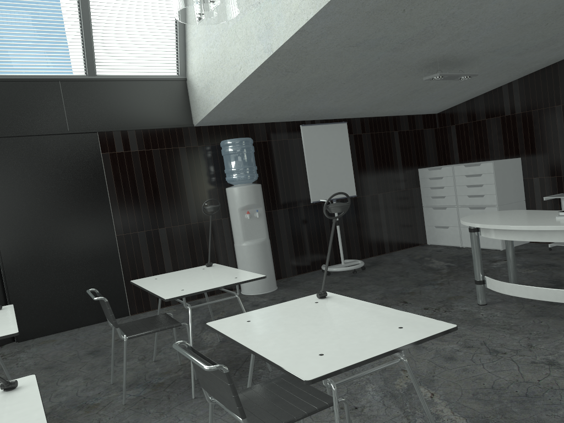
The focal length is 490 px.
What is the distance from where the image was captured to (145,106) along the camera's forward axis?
17.6 ft

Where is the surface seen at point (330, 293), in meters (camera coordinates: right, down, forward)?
(0.26, 0.44, 2.60)

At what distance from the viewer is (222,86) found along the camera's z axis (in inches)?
191

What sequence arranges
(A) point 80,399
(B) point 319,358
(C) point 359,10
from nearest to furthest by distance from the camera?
(B) point 319,358 → (A) point 80,399 → (C) point 359,10

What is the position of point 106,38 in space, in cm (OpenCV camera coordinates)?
(-183, -180, 509)

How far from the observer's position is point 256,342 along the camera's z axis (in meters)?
1.96

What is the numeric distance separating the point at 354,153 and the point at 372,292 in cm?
240

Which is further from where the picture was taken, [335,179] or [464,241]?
[464,241]

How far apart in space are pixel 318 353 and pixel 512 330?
93.4 inches

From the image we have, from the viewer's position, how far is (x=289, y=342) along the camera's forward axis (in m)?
1.91

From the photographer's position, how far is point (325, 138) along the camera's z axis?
240 inches

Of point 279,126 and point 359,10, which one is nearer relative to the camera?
point 359,10

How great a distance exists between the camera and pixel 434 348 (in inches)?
133

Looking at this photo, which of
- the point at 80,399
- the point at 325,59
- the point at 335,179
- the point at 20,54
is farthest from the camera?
the point at 335,179

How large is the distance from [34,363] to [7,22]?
314cm

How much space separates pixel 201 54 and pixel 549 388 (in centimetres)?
430

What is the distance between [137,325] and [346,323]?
5.95 ft

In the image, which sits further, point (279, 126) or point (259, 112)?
point (279, 126)

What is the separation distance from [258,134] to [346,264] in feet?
6.51

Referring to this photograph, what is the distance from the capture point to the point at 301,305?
95.4 inches

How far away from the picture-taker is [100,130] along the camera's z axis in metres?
5.11

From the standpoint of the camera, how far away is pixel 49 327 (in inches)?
193

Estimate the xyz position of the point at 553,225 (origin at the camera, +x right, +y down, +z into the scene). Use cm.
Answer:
(187, 10, 337)
